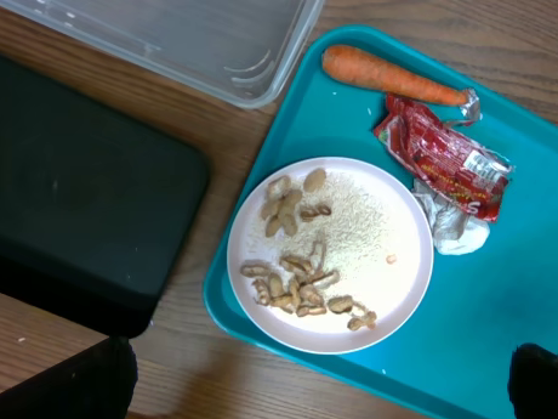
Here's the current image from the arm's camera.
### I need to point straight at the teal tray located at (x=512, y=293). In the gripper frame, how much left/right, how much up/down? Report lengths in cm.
To center the teal tray located at (x=512, y=293) on the tool axis, the gripper moves 19 cm right and 17 cm down.

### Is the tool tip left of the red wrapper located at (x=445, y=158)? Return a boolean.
true

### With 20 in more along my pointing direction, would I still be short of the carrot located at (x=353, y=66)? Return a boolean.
false

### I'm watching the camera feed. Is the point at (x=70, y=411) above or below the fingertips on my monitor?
In the image, the point at (x=70, y=411) is below the fingertips.

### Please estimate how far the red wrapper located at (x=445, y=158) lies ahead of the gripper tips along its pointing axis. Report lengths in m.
The red wrapper located at (x=445, y=158) is 0.26 m ahead.

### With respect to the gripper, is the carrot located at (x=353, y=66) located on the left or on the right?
Right, that's it.

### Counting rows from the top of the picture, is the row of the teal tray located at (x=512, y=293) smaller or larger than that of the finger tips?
The row number is smaller for the teal tray located at (x=512, y=293).

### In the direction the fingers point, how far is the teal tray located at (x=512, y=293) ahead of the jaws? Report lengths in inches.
Close to 10 in.

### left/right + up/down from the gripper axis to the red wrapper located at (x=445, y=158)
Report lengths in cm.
The sideways and vertical offset from the gripper's axis to the red wrapper located at (x=445, y=158) is 11 cm right and 3 cm down.

